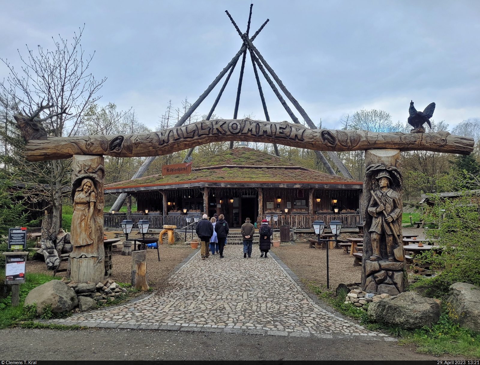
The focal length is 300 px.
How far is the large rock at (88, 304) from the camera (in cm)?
538.7
